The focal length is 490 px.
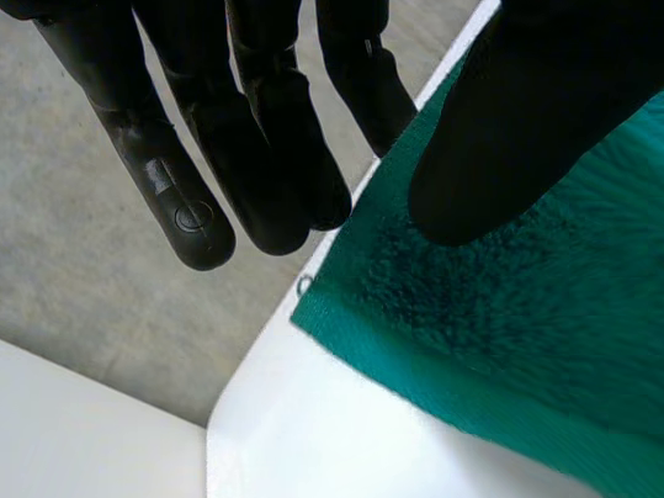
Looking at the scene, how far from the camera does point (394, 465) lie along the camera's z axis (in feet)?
0.891

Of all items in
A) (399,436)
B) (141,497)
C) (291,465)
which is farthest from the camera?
(141,497)

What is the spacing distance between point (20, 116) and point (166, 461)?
0.396 m

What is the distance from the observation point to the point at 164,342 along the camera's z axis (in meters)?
0.594

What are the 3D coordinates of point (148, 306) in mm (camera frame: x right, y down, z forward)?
(-221, 69, 580)

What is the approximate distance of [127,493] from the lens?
44.9 cm

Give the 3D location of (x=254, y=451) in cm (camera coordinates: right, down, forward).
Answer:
(-7.2, 18.9, 44.5)

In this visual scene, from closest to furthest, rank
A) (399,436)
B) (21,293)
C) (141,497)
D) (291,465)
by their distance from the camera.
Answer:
(399,436)
(291,465)
(141,497)
(21,293)

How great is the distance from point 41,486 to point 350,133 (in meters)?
0.474

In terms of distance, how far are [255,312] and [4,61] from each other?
37.7 cm

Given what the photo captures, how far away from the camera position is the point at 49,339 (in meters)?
0.561

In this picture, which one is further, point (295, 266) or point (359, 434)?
point (295, 266)

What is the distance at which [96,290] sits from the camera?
1.840 feet

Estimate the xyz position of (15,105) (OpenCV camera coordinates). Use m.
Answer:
(-0.325, -0.148, 0.497)

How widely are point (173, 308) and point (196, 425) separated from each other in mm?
156

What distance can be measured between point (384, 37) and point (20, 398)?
555 mm

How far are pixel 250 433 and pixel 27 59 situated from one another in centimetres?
43.9

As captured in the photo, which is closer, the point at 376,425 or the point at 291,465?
the point at 376,425

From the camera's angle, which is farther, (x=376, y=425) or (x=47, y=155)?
(x=47, y=155)

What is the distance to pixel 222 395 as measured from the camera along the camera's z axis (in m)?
0.622

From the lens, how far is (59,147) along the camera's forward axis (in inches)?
20.33

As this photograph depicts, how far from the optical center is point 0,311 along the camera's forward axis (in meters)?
0.540

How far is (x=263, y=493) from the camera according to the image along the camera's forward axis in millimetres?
388
